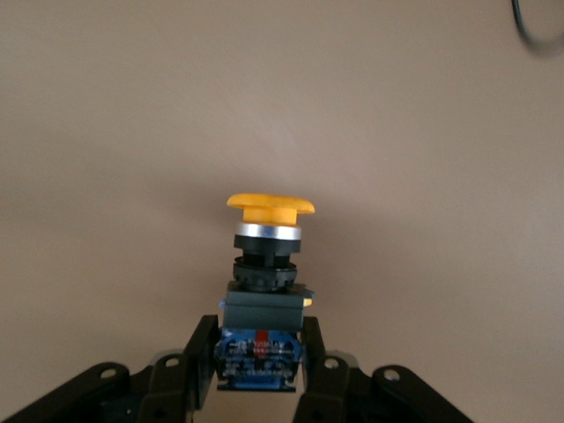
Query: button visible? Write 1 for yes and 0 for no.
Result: 1
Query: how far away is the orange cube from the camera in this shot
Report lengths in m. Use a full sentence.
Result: I don't see the orange cube anywhere in the frame.
